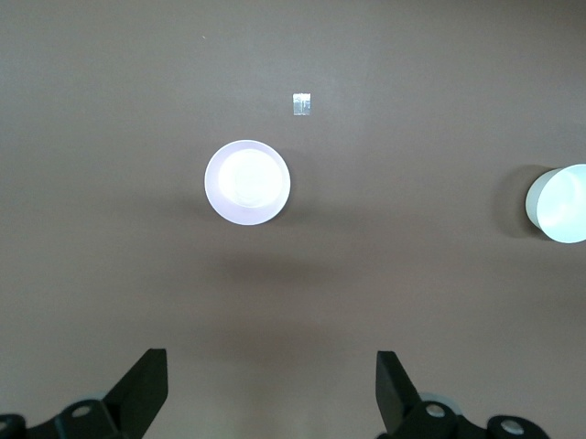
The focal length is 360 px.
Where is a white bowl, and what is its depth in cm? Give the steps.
Pixel: (558, 204)
Edges: (555, 169), (555, 240)
Apparent span = 240 - 169 = 71 px
Actual span ~ 11.0 cm
Depth = focal length * actual span / apparent span = 360 * 11.0 / 71 = 55.8 cm
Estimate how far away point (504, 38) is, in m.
0.505
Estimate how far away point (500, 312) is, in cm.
60.7
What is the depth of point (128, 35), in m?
0.489
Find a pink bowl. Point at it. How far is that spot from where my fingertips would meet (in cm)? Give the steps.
Where the fingertips would meet: pixel (273, 357), depth ~ 16.4 cm
Pink bowl: pixel (247, 181), depth ~ 54.1 cm
Forward = object depth - fingertip depth = 54.1 - 16.4 = 37.7 cm
Right of the fingertips ~ -6.3 cm
Down from the fingertips ~ -12.6 cm
Straight-line distance = sqrt(forward**2 + right**2 + down**2) = sqrt(37.7**2 + (-6.3)**2 + (-12.6)**2) = 40.2 cm
